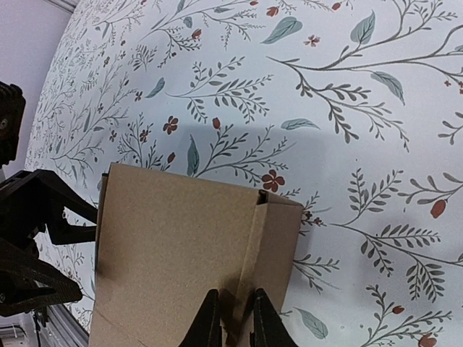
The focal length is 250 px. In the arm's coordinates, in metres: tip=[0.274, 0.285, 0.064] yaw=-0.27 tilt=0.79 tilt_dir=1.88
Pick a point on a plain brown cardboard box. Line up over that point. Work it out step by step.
Plain brown cardboard box: pixel (181, 236)
Where the gripper would land: (235, 299)
Gap right in the image ≈ -0.024 m
Gap up in the image ≈ 0.027 m
Image right, in the arm's axes = (cos(yaw), sin(yaw)) = (cos(-0.27), sin(-0.27)) = (0.964, -0.267)
Image up, in the arm's axes = (-sin(yaw), cos(yaw)) = (0.267, 0.964)
Move = gap right × image right + gap up × image up = -0.024 × (0.964, -0.267) + 0.027 × (0.267, 0.964) = (-0.016, 0.032) m
Goal = tip + move = (0.274, 0.285) + (-0.016, 0.032) = (0.258, 0.317) m
Length of the move = √((-0.016)² + 0.032²) = 0.036 m
Lined up to begin with (within 0.02 m)? 0.036 ≥ 0.02, so no
